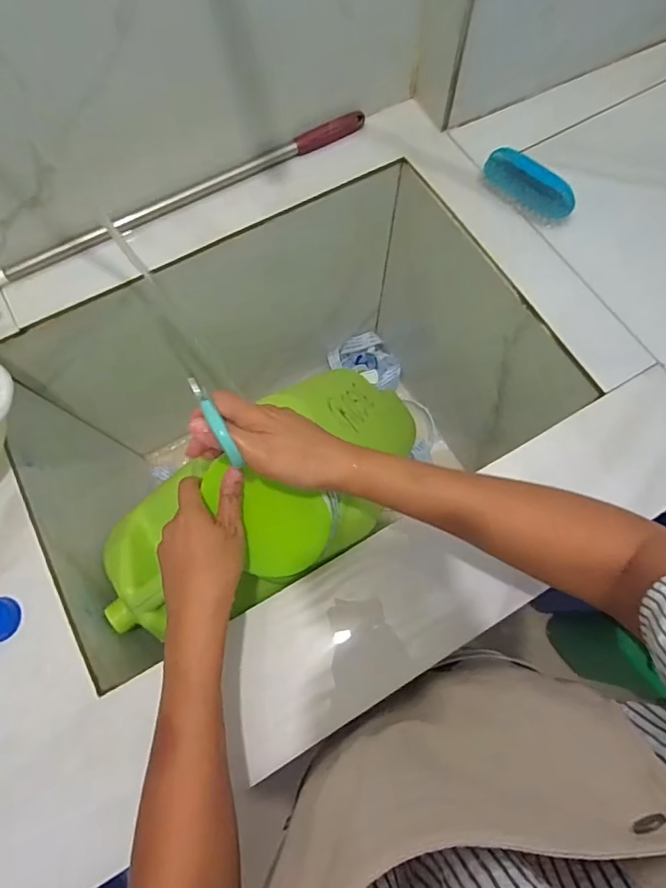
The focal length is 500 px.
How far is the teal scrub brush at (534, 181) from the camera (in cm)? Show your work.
Edge pixels: (487, 158), (572, 212)
True size parallel to the image plane: about 12.5 cm
Size in pixels = sqrt((572 - 487)^2 + (212 - 158)^2) = 101 px
Depth = focal length * true size / size in pixels = 500 * 12.5 / 101 = 61.9 cm
